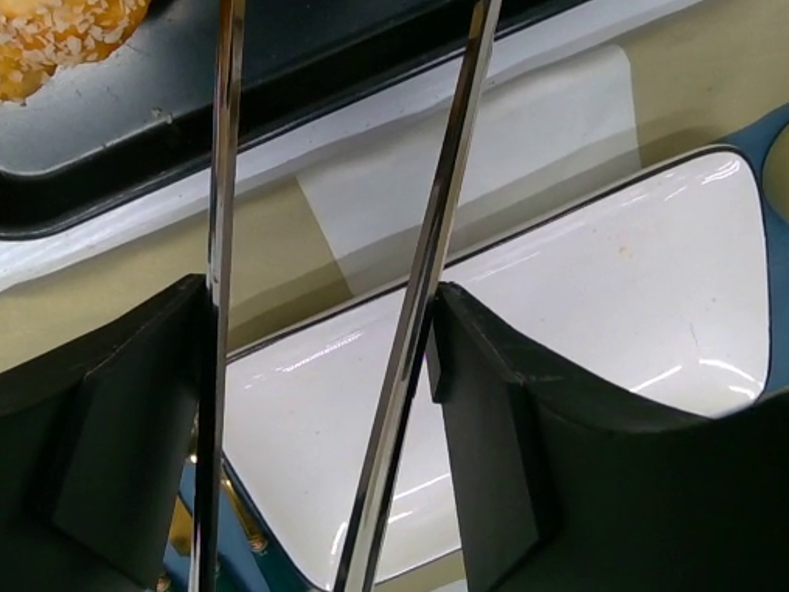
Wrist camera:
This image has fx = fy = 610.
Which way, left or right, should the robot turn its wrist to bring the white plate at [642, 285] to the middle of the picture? right
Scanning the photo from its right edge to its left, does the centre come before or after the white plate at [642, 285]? after
